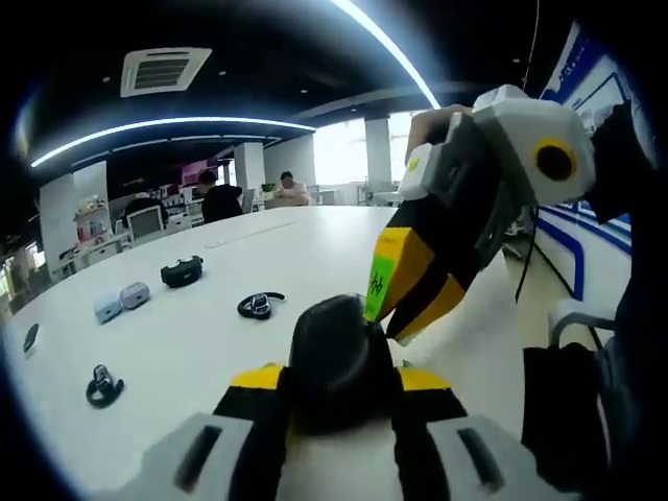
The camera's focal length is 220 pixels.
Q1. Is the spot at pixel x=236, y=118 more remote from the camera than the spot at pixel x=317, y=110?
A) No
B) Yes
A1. A

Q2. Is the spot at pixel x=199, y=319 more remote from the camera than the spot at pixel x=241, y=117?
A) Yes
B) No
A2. B

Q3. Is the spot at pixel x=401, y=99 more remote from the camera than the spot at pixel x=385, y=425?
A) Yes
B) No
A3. A

